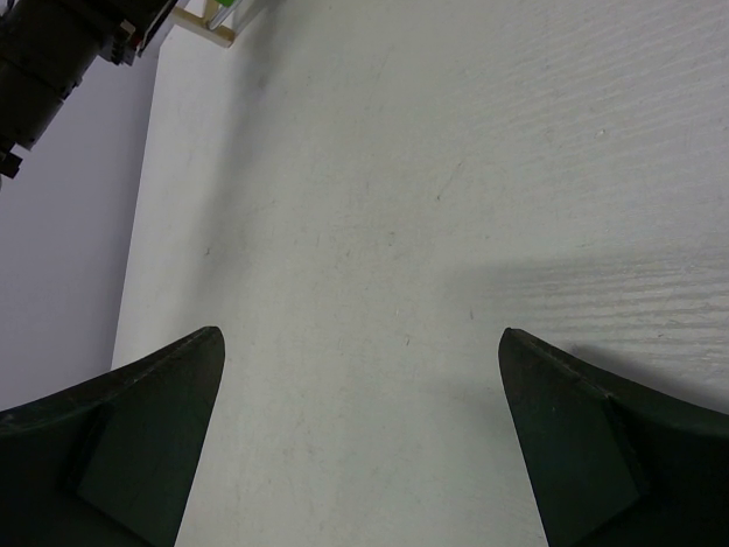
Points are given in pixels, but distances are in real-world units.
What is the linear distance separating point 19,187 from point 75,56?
50.9cm

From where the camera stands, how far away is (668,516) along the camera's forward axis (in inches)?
2.59

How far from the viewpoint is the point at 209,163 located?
499 millimetres

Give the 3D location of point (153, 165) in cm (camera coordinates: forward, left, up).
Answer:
(72.8, 33.8, 17.3)

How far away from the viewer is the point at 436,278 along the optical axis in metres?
0.208

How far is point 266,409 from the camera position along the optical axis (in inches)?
12.37

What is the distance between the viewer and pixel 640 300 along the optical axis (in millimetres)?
140

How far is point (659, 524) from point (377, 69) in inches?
10.28

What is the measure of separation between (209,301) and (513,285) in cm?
32.9

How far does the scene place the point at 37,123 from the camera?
1.117 feet

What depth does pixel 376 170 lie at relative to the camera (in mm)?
257

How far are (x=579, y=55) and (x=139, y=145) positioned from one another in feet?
2.774

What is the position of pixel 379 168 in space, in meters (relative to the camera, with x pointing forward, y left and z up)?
(0.255, -0.008, 0.058)

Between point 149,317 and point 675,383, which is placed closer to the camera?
point 675,383

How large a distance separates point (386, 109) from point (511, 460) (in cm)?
19.0

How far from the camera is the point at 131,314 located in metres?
0.688

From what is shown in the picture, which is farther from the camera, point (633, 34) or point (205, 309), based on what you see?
point (205, 309)

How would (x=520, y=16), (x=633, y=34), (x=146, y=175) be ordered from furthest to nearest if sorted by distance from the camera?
(x=146, y=175), (x=520, y=16), (x=633, y=34)

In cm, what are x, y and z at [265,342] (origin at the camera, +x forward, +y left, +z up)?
(33.0, 7.1, -4.9)

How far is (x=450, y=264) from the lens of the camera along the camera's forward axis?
0.203 meters

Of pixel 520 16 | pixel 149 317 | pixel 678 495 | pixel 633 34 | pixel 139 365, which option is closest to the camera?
pixel 678 495

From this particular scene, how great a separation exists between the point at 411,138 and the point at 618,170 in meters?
0.112

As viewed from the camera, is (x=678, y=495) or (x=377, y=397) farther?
(x=377, y=397)
